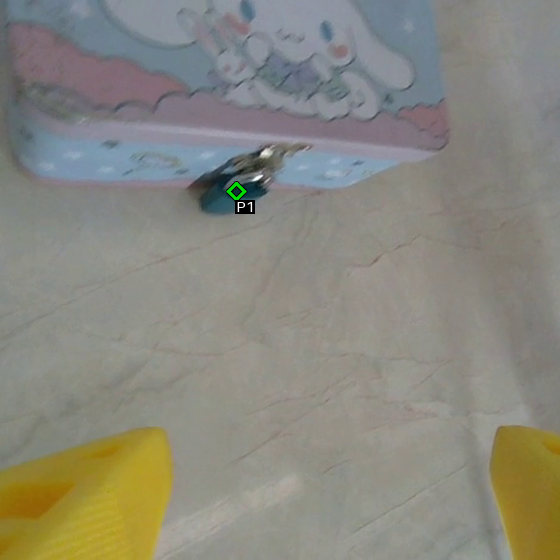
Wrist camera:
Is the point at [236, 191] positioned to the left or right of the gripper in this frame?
left

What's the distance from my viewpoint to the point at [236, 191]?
20.4 cm

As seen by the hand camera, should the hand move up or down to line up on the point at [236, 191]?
up

